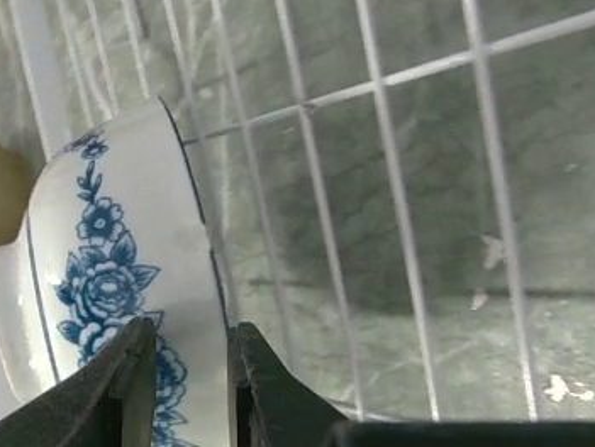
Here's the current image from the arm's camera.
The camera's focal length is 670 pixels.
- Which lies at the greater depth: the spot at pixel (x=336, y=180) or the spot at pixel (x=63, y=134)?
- the spot at pixel (x=63, y=134)
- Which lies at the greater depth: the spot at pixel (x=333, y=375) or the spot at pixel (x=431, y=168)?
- the spot at pixel (x=333, y=375)
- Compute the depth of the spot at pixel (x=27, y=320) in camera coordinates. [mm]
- ~173 mm
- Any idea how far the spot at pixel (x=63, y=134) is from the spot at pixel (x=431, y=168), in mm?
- ~170 mm
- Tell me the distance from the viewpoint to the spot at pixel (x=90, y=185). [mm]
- ~166 mm
